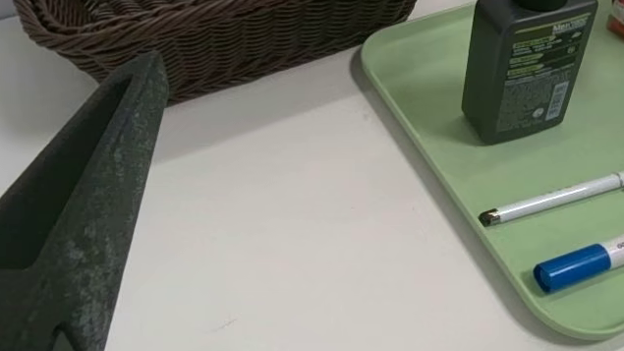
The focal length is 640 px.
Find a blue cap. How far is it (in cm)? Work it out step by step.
Pixel: (563, 270)
Endpoints: (537, 281), (607, 253)
Apparent span = √((607 - 537)² + (281 - 253)²) = 75 px
Physical span ≈ 4.1 cm
Depth = focal length · physical span / apparent span = 640 · 4.1 / 75 = 35.0 cm
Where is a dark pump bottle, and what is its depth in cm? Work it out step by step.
Pixel: (537, 12)
Endpoints: (472, 29), (586, 44)
Apparent span = √((586 - 472)² + (44 - 29)²) = 115 px
Physical span ≈ 6.8 cm
Depth = focal length · physical span / apparent span = 640 · 6.8 / 115 = 37.8 cm
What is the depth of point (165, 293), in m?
0.344
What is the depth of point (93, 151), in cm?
9.2
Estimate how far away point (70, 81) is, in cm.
46.8
